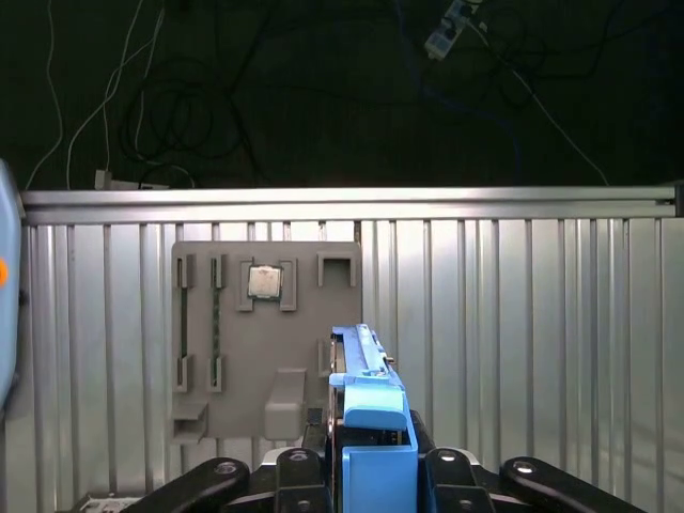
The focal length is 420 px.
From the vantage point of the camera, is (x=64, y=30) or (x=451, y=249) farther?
(x=64, y=30)

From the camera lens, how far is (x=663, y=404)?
1.627ft

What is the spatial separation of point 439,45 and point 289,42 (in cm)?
46.6

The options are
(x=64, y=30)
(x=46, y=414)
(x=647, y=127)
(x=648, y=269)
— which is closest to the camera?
(x=46, y=414)

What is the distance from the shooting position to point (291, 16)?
50.31 inches

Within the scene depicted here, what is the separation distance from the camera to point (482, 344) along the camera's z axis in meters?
0.484

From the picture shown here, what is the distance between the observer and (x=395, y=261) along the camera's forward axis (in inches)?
18.88

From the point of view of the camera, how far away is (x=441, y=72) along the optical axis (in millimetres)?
1310

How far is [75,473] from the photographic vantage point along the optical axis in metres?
0.463

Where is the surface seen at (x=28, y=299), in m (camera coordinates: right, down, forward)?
(-0.343, 0.041, 0.457)

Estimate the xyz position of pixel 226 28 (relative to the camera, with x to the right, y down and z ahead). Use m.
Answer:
(-0.352, -0.709, 1.271)

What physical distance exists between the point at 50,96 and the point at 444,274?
1.365 meters

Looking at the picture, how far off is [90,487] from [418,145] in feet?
3.831

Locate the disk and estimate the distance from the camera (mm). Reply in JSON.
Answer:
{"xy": [366, 369], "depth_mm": 154}

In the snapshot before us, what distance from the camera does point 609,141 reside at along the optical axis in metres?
1.352

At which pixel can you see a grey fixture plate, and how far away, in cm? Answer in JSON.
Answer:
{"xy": [268, 342], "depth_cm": 46.4}

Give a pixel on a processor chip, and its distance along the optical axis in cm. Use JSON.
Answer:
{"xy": [264, 280], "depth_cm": 45.2}

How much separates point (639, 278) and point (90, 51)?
4.932 feet

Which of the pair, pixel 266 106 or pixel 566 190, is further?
pixel 266 106

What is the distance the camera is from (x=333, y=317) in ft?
1.536
